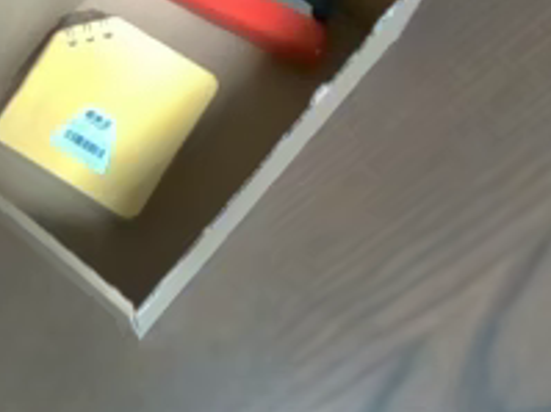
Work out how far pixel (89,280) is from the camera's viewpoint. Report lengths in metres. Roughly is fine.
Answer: 0.32
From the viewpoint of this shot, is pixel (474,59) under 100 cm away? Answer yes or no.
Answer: Yes.
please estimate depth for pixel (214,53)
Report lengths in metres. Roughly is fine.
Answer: 0.44
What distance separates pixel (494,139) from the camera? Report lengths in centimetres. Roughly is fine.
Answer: 45
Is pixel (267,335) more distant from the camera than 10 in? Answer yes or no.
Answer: Yes.
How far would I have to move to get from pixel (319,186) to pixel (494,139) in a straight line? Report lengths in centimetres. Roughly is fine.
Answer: 8
